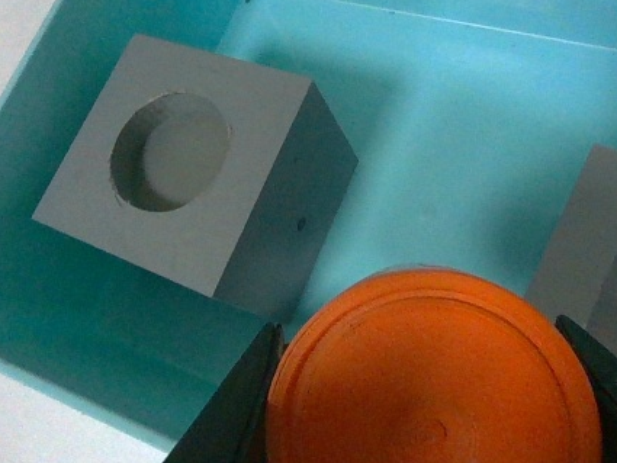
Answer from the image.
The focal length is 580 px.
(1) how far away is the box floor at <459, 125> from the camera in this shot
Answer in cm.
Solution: 28.4 centimeters
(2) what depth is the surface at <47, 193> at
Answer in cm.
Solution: 23.7 centimeters
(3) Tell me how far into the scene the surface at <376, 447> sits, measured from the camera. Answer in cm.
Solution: 8.0 centimeters
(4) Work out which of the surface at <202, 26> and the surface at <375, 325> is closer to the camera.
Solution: the surface at <375, 325>
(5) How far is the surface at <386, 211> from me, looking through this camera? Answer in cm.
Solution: 28.2 centimeters
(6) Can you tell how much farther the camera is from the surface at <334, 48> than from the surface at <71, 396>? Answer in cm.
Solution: 13.0 centimeters
